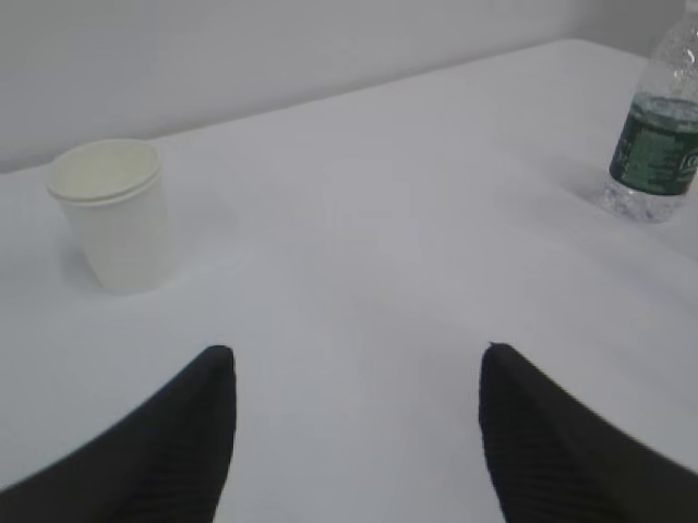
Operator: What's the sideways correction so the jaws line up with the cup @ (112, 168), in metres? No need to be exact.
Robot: My estimate is 0.17 metres left.
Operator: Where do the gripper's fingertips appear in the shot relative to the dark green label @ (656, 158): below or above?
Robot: In the shot, the gripper's fingertips are below the dark green label @ (656, 158).
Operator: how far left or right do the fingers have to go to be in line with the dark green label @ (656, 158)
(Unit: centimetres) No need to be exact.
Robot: About 22 centimetres right, I think.
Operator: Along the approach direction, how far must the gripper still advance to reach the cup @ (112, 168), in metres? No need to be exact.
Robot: The cup @ (112, 168) is 0.26 metres ahead.
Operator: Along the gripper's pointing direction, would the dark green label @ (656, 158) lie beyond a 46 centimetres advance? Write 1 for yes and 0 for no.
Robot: 0
